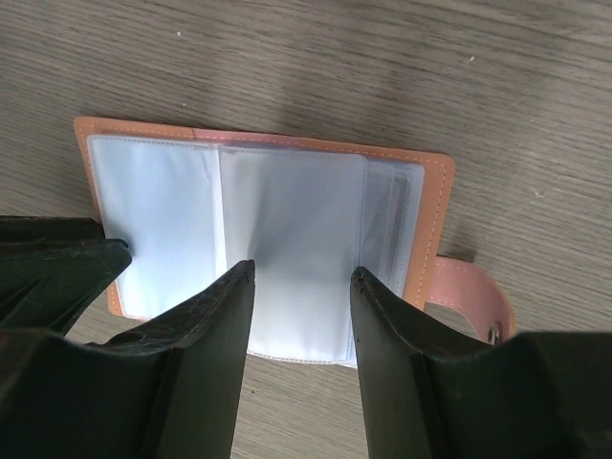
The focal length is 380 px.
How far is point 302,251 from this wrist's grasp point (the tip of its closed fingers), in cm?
1.1

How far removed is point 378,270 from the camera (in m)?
0.154

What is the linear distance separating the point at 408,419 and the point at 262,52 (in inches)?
4.96

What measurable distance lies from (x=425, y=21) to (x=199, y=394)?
0.126 metres

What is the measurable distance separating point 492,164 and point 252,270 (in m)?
0.097

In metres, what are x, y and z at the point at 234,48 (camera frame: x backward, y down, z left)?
(-0.138, -0.067, 0.027)

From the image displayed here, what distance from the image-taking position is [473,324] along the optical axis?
14.4 cm

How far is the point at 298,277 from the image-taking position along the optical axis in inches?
6.29

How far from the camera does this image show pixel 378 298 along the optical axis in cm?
10.6

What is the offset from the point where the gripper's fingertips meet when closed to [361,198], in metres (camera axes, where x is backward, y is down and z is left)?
(0.006, -0.030, -0.024)

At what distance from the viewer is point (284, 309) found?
0.548ft

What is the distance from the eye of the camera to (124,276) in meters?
0.185

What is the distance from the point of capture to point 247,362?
19.9 cm

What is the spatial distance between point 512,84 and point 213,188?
0.116 m

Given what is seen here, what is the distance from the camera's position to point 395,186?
14.0 centimetres

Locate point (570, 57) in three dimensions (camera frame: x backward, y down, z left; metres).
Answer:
(-0.115, -0.053, -0.082)

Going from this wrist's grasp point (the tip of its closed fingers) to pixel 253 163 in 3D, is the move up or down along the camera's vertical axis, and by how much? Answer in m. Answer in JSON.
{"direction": "up", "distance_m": 0.043}

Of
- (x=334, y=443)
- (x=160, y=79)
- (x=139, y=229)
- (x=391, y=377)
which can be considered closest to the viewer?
(x=391, y=377)

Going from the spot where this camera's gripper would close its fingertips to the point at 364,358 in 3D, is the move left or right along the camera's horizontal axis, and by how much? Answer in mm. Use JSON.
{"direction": "right", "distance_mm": 20}

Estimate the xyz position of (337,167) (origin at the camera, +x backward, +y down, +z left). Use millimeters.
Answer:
(-141, -23, -11)

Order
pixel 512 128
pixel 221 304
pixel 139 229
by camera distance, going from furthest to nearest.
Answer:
pixel 139 229, pixel 512 128, pixel 221 304

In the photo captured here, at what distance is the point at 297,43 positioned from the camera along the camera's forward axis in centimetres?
13.2

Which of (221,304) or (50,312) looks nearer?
(221,304)

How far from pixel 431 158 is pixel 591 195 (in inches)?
2.19

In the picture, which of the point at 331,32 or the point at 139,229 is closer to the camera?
the point at 331,32

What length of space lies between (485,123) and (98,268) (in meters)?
0.163

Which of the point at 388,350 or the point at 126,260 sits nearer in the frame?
the point at 388,350
